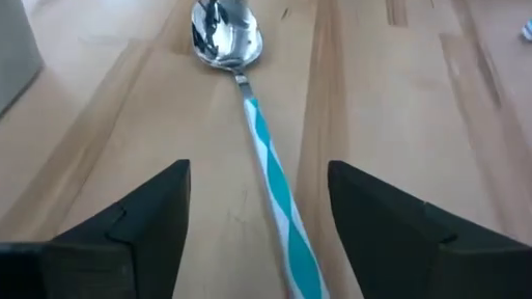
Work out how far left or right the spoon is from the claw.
Close to 11 mm to the left.
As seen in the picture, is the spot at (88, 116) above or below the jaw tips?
In the picture, the spot at (88, 116) is above the jaw tips.
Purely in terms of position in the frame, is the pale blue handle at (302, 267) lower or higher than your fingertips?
In the frame, the pale blue handle at (302, 267) appears lower than the fingertips.
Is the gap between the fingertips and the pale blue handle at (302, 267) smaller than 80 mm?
yes
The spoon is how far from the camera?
Approximately 170 mm.
